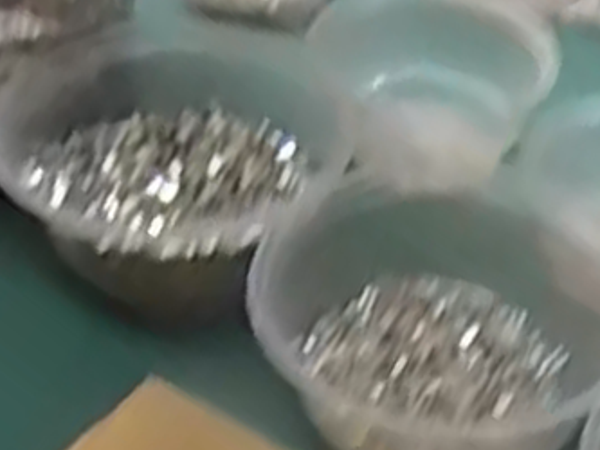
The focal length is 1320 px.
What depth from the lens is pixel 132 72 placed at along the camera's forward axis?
0.616 meters

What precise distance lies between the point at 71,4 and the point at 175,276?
119 mm

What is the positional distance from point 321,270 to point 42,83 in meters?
0.137

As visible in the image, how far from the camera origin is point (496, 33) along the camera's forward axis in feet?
2.055

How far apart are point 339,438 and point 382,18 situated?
222 millimetres

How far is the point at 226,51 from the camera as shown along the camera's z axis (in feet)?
2.168

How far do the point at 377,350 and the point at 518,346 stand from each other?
2.22 inches

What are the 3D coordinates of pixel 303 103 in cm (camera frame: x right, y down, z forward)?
(0.2, -5.3, 58.8)

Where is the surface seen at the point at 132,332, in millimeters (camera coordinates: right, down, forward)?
(-66, 43, 533)

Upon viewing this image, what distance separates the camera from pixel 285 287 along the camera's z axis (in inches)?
18.98

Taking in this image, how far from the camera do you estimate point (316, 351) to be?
1.558ft

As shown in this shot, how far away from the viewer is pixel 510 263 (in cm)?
51.4

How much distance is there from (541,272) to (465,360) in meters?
0.053

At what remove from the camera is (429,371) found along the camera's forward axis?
18.90 inches

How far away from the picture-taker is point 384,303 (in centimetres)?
49.6

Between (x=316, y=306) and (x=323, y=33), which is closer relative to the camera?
(x=316, y=306)

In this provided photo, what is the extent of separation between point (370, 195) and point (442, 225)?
3.3cm

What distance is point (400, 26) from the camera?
0.606 metres

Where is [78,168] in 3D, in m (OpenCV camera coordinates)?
(-0.087, -0.022, 0.534)
